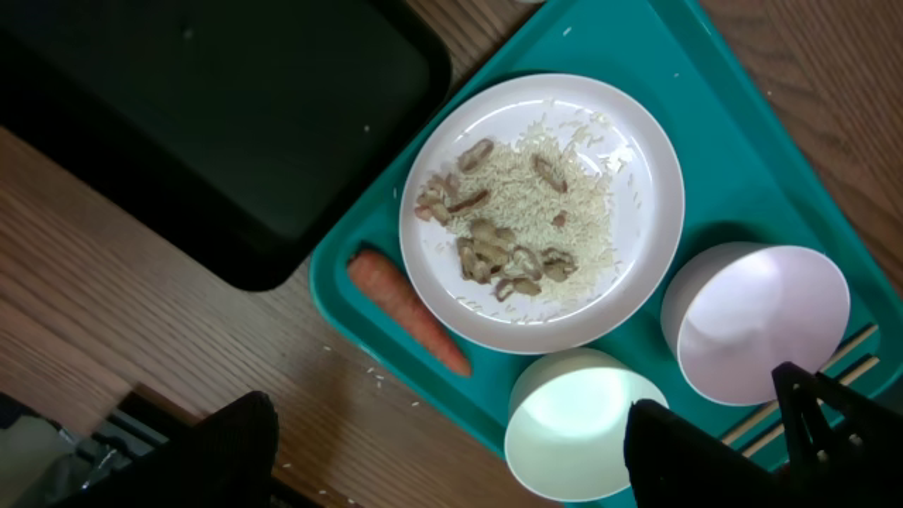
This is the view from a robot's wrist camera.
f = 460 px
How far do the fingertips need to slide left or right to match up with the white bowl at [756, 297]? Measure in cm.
right by 22.9 cm

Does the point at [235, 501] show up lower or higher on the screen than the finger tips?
lower

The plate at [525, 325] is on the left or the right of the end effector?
right

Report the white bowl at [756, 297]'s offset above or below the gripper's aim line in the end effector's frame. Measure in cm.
down by 10.7 cm

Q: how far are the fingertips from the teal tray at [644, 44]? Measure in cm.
27.7 cm

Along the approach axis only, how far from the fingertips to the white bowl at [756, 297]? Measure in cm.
22.3 cm

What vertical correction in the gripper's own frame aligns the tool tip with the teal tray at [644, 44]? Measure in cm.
up by 6.5 cm

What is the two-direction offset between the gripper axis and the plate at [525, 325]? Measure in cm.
right by 5.3 cm / down by 12.1 cm

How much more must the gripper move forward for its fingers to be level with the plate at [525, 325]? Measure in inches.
8.1 in

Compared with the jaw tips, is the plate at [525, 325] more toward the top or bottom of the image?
top

